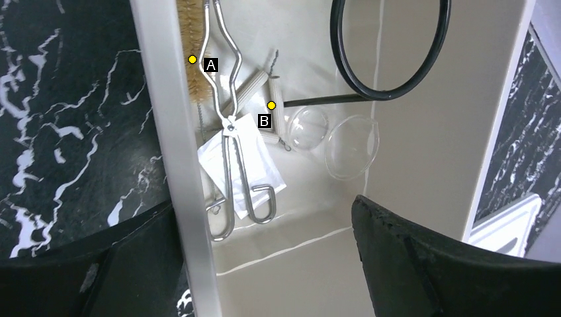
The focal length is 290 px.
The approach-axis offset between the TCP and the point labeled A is 11.7 centimeters.
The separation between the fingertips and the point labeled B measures 12.9 centimeters.
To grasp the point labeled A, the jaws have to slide left.
